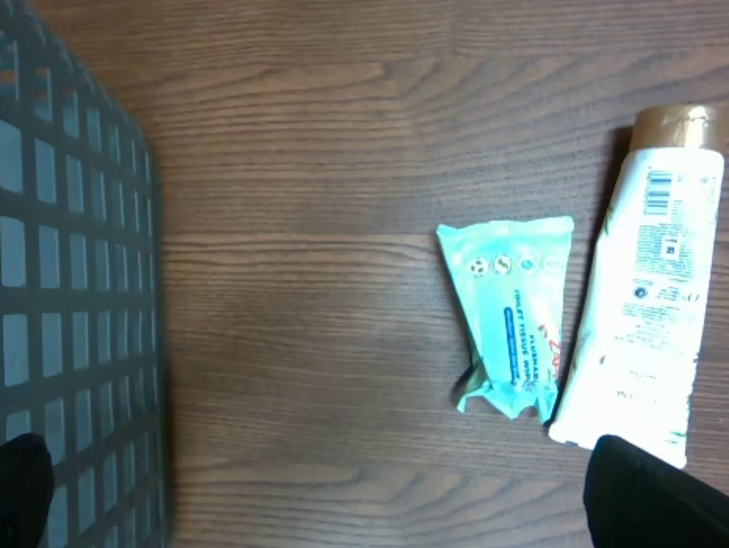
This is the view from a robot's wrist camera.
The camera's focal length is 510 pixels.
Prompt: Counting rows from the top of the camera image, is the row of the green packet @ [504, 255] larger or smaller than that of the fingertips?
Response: Smaller

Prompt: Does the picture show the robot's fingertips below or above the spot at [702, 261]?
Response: Below

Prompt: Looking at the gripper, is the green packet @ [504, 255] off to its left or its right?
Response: Right

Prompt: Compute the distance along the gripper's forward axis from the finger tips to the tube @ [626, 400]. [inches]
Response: About 6.8 in

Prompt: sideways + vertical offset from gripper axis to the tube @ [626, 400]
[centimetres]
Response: Right 19.2 cm and down 12.6 cm

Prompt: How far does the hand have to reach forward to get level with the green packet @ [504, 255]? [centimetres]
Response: About 22.0 cm

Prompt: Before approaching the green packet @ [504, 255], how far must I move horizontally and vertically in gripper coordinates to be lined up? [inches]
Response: Right 4.8 in and down 2.0 in

